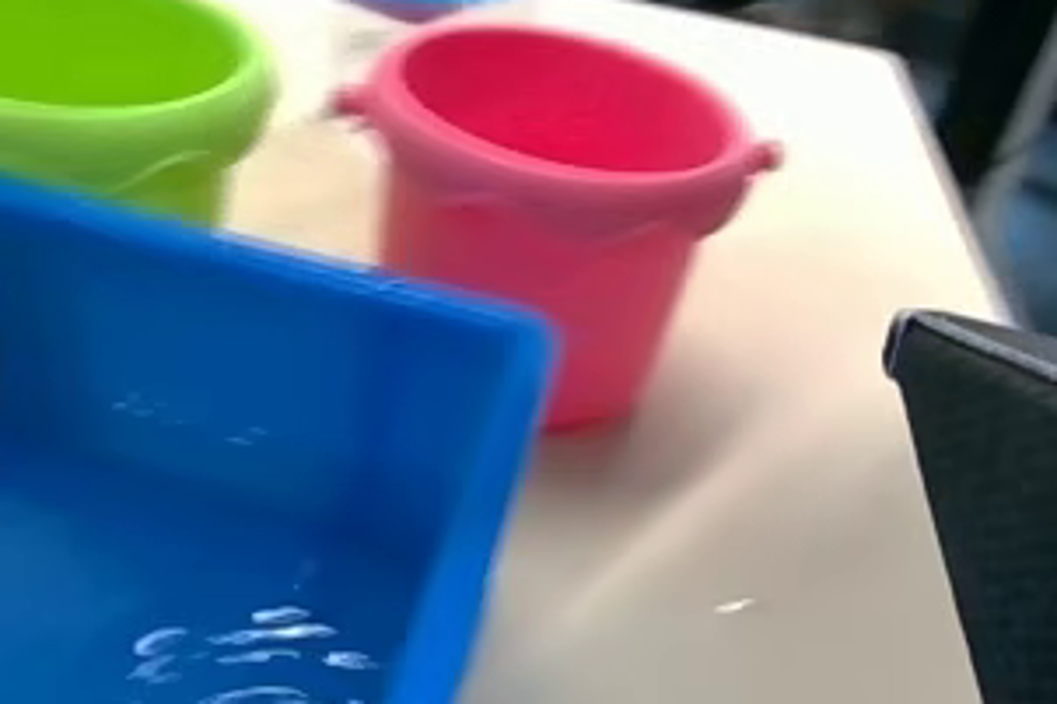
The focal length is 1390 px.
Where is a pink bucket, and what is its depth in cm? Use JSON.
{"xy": [621, 187], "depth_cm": 36.2}
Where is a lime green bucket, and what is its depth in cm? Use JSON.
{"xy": [131, 120], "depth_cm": 36.6}
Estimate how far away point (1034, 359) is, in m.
0.08
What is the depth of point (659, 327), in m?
0.40
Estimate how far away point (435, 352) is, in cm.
32.8
